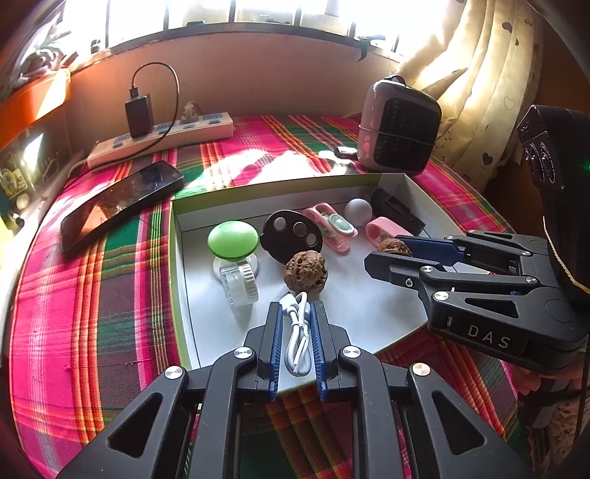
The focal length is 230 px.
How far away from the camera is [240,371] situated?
0.229 feet

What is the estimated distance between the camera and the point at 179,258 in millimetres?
149

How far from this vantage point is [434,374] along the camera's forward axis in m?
0.06

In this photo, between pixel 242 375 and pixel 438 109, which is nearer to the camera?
pixel 242 375

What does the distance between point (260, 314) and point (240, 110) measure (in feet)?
1.49

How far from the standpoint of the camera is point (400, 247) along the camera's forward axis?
144 mm

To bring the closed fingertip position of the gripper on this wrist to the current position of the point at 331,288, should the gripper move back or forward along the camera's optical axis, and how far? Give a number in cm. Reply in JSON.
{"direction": "forward", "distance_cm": 3.1}

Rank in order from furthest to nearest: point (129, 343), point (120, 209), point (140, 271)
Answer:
1. point (120, 209)
2. point (140, 271)
3. point (129, 343)

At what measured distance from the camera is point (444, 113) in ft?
1.50

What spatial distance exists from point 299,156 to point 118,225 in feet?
0.78

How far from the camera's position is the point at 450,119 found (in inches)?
17.44

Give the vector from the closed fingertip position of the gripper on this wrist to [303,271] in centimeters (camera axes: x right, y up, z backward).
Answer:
(0.5, 2.2, -0.8)

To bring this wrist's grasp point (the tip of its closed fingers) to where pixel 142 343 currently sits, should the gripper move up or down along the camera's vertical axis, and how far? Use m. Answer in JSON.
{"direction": "down", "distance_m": 0.026}

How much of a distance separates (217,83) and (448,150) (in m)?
0.70

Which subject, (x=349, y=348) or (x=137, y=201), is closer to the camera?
(x=349, y=348)

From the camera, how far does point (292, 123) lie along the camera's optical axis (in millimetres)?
396

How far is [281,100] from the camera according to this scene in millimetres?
429

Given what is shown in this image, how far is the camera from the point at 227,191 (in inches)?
6.59

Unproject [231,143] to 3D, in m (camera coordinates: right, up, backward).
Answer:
(-0.095, 0.159, -0.303)

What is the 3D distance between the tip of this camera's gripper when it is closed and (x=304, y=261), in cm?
3.1

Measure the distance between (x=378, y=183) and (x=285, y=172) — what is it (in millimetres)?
107

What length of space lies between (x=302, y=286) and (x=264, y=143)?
26.0cm

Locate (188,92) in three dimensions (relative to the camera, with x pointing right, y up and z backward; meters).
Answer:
(-0.219, 0.327, -0.348)

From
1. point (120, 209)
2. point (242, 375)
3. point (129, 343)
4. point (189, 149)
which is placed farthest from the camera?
point (189, 149)

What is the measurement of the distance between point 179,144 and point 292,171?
19.0 centimetres

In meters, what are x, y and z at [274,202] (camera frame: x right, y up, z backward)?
(-0.018, 0.042, -0.193)

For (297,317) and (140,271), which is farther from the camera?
(140,271)
